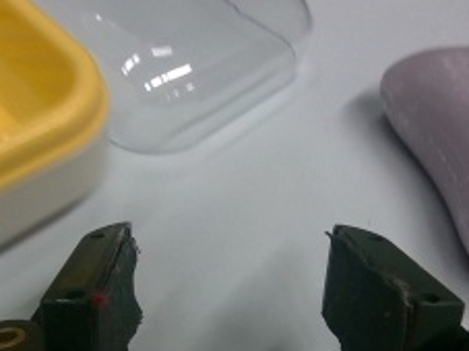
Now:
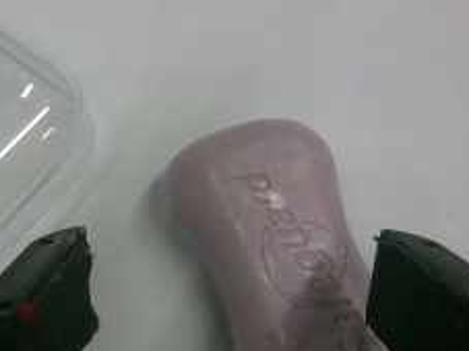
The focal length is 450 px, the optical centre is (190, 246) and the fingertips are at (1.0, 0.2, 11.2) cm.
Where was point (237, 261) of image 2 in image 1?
out of view
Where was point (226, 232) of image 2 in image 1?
[460, 100]
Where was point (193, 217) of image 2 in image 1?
[424, 93]
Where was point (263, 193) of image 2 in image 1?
out of view
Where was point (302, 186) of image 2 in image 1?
out of view
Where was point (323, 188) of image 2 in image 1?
out of view
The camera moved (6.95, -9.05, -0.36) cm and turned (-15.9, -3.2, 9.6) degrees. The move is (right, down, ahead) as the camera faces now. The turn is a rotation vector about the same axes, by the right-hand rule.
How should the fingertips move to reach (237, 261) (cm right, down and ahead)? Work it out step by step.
Same point in image 1: out of view, so can't triangulate
Depth by eye ≈ 11.5 cm
Right of the camera = (x - centre x) · depth / focal length = (237 - 190) · 11.5 / 450 = 1.2 cm
Down from the camera = (y - centre y) · depth / focal length = (261 - 246) · 11.5 / 450 = 0.4 cm
From the fingertips = (right, down, depth) - fingertips = (1.2, 0.4, 11.5) - (1.0, 0.2, 11.2) = (0.2, 0.2, 0.3) cm
If I closed now, would that point be between the fingertips? yes
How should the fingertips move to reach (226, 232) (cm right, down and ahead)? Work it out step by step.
Same point in image 1: (460, 100)
Lens distortion: small
Corrected for the turn = (460, 100) rotated by (15.9, 3.2, -9.6) degrees = (498, -124)
Parallax in y = -124 - 232 = -356 px
Pixels from centre = -124 - 246 = -370 px
Depth = (focal length · move down - pixels from centre · move ahead) / parallax = (450 · (-9.05) - (-370) · (-0.36)) / (-356) = (-4072.5 - 133.2) / (-356) = -4205.7 / (-356) = 11.8 cm
Right of the camera = (x - centre x) · depth / focal length = (226 - 190) · 11.8 / 450 = 0.9 cm
Down from the camera = (y - centre y) · depth / focal length = (232 - 246) · 11.8 / 450 = -0.4 cm
From the fingertips = (right, down, depth) - fingertips = (0.9, -0.4, 11.8) - (1.0, 0.2, 11.2) = (-0.1, -0.6, 0.6) cm
If I closed now, would that point be between the fingertips? maybe
